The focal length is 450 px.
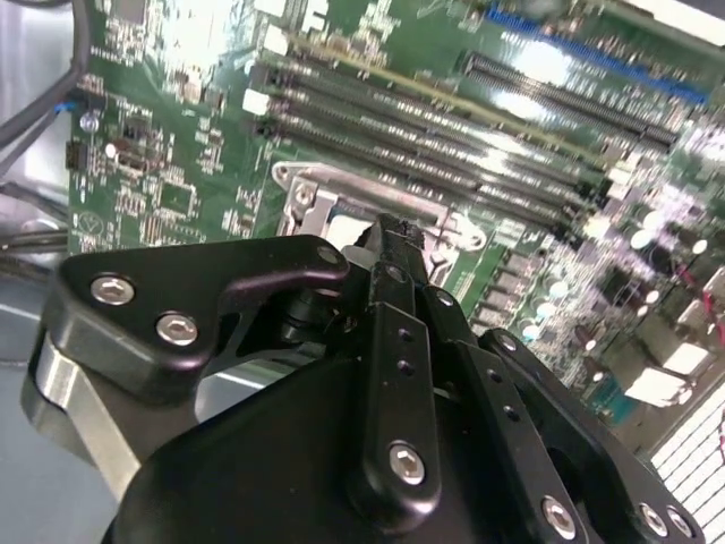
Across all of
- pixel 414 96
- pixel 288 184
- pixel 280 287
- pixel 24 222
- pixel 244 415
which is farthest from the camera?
pixel 24 222

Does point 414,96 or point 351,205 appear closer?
point 414,96

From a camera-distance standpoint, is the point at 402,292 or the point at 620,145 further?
the point at 620,145

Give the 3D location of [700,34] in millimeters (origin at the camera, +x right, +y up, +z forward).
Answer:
(84, 58, 110)

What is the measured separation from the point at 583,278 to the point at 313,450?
19.0 centimetres

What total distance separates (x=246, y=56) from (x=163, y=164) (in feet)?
0.21

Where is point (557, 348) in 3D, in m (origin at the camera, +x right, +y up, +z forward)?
(0.104, -0.041, 0.235)

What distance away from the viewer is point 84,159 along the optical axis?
204 millimetres

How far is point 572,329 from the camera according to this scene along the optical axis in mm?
229

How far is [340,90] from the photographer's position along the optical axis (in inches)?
7.13

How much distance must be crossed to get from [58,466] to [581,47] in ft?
0.87

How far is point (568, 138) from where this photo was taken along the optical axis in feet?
0.61

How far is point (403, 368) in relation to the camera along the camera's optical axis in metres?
0.08

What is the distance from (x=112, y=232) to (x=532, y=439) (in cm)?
21.5

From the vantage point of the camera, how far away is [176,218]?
8.51 inches

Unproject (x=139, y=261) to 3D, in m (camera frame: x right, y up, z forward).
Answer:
(-0.038, 0.002, 0.078)

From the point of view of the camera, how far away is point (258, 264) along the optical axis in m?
0.09

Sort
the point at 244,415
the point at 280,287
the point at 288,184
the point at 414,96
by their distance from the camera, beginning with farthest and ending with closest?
the point at 288,184
the point at 414,96
the point at 280,287
the point at 244,415

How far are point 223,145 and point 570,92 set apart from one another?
5.72 inches

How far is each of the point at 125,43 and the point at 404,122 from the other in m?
0.12

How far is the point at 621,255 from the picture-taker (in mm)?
209

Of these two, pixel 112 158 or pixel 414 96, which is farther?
pixel 112 158

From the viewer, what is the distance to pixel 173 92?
0.19 metres
